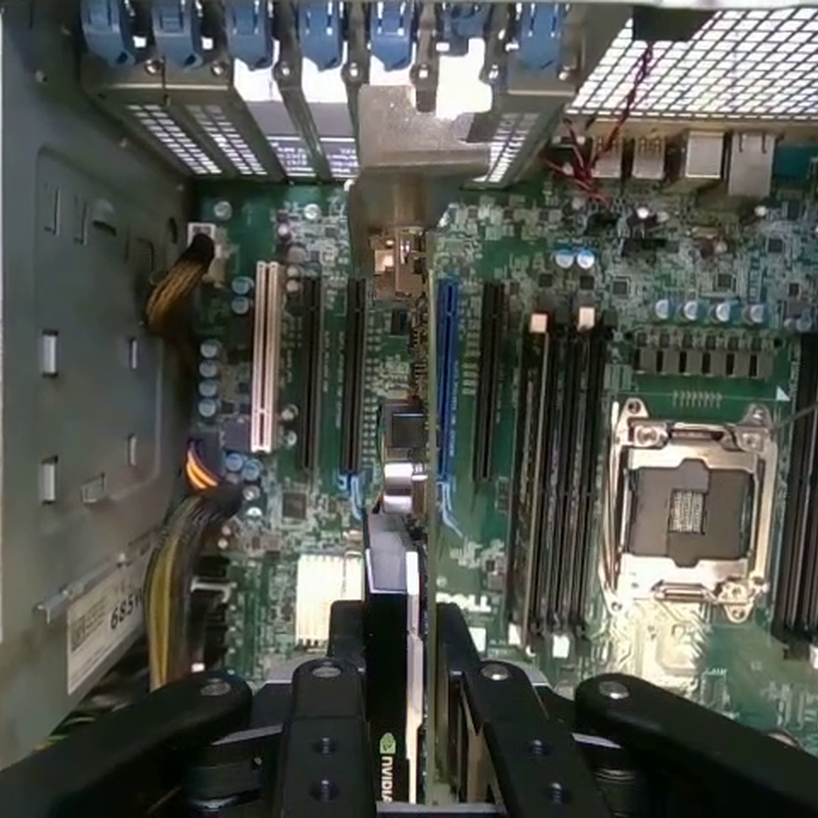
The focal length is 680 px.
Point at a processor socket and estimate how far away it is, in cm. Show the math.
Position in the image: (691, 484)
Opposite edges: (682, 600), (695, 423)
Size in the image = √((695 − 682)² + (600 − 423)²) = 177 px
Real size ≈ 8.2 cm
Depth = focal length × real size ÷ size in the image = 680 × 8.2 ÷ 177 = 31.5 cm
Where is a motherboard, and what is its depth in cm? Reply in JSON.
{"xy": [645, 515], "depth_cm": 30.8}
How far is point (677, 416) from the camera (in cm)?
30.4
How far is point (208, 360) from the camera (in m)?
0.31
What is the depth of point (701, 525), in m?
0.31
